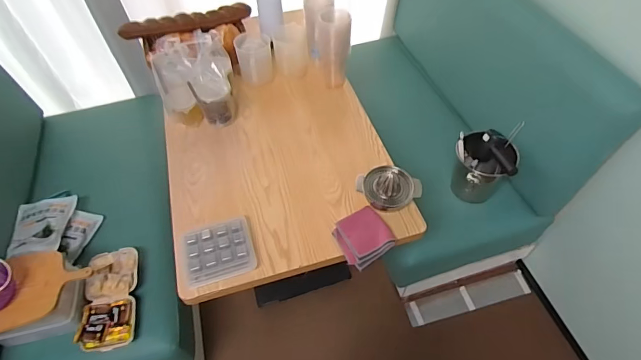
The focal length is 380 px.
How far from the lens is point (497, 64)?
1.364m

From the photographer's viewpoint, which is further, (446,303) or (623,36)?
(446,303)

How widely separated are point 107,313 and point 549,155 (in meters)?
1.489

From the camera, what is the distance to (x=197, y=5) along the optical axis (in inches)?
59.91

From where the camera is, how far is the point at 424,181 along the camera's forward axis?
52.73 inches

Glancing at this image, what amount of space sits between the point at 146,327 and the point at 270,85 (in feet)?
3.786

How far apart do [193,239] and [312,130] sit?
482 mm

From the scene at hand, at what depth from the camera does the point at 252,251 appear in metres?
0.907

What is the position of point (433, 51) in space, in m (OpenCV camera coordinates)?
(0.464, -0.528, 1.558)

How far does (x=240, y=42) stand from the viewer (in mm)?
1195

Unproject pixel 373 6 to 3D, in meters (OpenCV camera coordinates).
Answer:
(0.239, -0.785, 1.719)

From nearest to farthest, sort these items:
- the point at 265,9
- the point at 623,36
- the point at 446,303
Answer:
the point at 623,36, the point at 265,9, the point at 446,303

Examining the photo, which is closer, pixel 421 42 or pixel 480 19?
pixel 480 19

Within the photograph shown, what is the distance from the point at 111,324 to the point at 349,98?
1.009 metres

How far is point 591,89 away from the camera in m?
1.116

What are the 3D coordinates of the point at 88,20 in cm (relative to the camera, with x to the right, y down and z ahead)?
(-97.8, -67.4, 159.9)

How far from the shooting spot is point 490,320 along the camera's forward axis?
4.962 ft

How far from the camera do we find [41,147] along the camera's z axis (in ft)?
5.540

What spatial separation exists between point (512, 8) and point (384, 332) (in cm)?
123.0

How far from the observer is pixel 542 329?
1.458 meters

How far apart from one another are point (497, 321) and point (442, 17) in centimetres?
123.2

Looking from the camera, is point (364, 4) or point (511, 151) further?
point (364, 4)

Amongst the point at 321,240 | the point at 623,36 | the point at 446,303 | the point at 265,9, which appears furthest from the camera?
the point at 446,303
